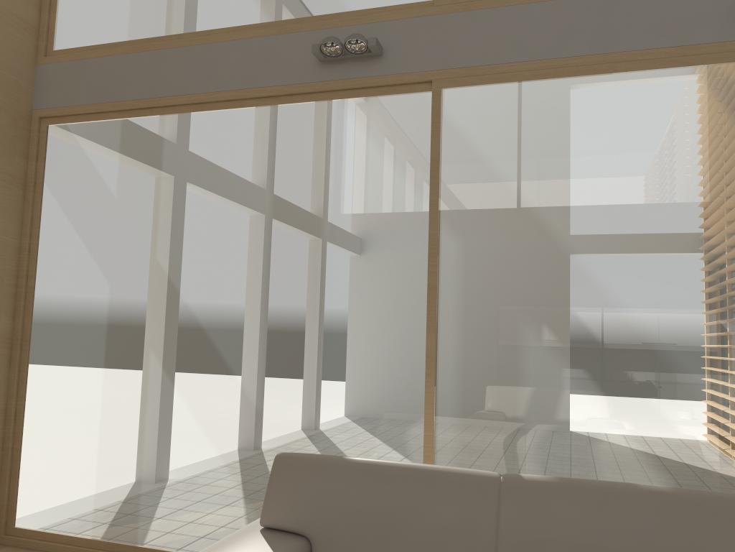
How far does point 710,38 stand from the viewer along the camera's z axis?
292 cm

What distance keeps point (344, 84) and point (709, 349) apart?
2223mm

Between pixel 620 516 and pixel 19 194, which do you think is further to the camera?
pixel 19 194

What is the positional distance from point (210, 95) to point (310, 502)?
2428 mm

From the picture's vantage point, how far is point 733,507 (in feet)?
6.57

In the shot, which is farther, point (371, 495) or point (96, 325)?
point (96, 325)

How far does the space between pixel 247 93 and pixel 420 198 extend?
120 cm

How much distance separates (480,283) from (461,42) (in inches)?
49.1

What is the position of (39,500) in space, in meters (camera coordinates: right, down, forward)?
(-1.96, 1.34, 3.81)

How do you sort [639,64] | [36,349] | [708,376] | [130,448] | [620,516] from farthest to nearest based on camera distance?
[36,349]
[130,448]
[639,64]
[708,376]
[620,516]

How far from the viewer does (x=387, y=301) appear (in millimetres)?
3285

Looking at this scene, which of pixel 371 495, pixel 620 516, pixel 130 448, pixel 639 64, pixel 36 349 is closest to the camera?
pixel 620 516

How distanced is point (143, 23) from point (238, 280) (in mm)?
1769

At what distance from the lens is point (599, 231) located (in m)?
2.98

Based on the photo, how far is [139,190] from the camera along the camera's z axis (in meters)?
3.82

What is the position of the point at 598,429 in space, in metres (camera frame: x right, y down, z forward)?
(1.05, 0.70, 2.89)

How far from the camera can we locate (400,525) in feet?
7.34

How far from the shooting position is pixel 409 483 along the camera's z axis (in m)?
2.30

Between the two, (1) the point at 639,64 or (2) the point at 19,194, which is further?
(2) the point at 19,194

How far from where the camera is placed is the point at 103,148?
12.9 ft

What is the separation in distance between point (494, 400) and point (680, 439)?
815 millimetres

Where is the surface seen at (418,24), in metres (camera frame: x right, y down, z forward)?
(0.27, -1.32, 3.36)

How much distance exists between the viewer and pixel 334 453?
3286 millimetres
